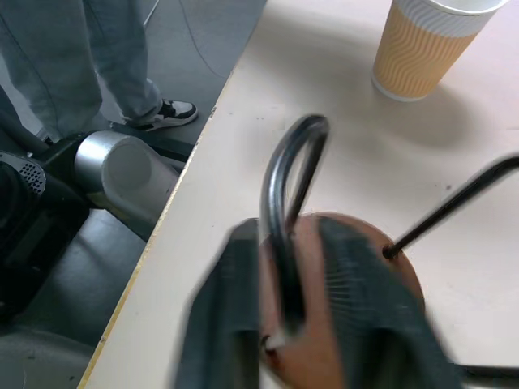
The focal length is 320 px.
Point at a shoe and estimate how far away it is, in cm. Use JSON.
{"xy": [175, 113], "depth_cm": 105.4}
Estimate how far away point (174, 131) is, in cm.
108.8
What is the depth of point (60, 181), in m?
0.345
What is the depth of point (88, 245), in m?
0.981
